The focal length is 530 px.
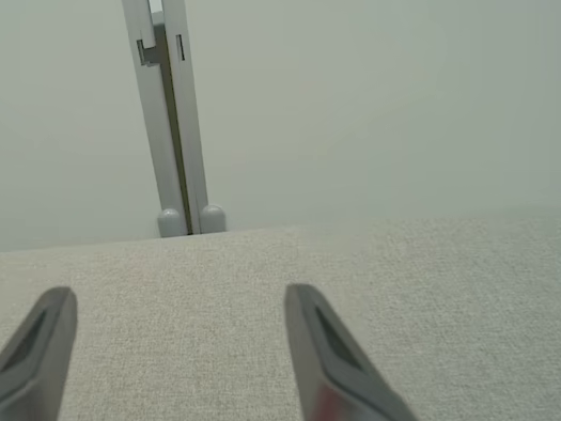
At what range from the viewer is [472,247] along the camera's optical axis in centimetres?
44.1

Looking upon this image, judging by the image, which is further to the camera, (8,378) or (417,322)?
(417,322)

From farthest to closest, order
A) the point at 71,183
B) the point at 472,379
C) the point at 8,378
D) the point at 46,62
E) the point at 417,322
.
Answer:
the point at 71,183 → the point at 46,62 → the point at 417,322 → the point at 472,379 → the point at 8,378

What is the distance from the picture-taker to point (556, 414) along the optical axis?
280mm

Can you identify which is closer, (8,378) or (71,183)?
(8,378)

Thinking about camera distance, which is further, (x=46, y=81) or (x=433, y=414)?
(x=46, y=81)

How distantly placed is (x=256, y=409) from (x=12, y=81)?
2.267ft

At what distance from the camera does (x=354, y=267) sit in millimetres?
412

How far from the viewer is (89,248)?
1.539 feet

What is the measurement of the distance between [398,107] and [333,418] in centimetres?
76.9

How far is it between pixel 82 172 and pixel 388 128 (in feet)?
1.545

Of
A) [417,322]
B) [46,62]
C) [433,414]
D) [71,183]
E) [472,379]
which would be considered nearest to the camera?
[433,414]

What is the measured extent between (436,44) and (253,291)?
21.06 inches

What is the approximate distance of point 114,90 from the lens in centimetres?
78.2

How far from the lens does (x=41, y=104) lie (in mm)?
777

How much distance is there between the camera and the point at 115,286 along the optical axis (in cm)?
39.8

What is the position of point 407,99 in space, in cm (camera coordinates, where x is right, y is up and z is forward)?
(17.2, 15.2, 81.2)

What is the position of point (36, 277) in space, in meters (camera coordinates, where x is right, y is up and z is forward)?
(-0.206, -0.056, 0.420)

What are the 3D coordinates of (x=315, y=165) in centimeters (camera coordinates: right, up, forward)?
(5.0, 6.7, 84.6)

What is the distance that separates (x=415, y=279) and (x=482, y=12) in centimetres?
51.1

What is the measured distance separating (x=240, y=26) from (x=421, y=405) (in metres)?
0.605

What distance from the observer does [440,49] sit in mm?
788

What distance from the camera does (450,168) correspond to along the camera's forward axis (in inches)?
33.82
